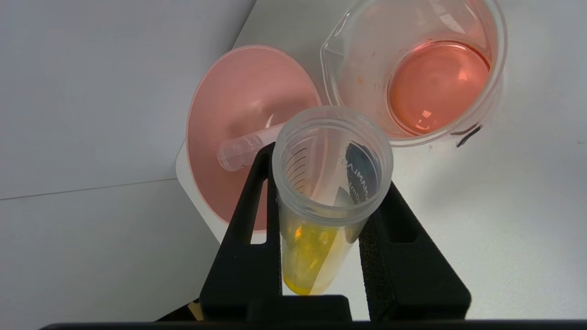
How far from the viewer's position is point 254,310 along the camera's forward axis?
0.061 meters

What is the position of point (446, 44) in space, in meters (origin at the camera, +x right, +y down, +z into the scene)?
(0.115, -0.087, 0.215)

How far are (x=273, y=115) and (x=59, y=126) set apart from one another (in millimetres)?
200

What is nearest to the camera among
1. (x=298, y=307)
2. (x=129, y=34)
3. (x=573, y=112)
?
(x=298, y=307)

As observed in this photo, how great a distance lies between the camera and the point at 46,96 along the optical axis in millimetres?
248

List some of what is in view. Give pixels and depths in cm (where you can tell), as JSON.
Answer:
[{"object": "empty clear tube", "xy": [243, 148]}, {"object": "beaker", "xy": [412, 68]}, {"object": "yellow pigment test tube", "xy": [321, 216], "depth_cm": 8.5}]

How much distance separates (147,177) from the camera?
395 millimetres

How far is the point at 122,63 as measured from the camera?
27.1 centimetres

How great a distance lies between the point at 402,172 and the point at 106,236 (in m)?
0.400

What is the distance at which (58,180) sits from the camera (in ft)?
1.007

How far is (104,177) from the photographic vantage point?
346 millimetres

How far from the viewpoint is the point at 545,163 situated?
19.3cm

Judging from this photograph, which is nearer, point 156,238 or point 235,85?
point 235,85

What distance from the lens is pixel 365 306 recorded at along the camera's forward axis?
0.276 meters

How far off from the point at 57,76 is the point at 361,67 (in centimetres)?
24.5

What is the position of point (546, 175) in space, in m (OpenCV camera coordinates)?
(0.169, 0.009, 0.193)

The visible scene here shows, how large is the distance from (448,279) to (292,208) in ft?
0.142

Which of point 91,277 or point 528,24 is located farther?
point 91,277
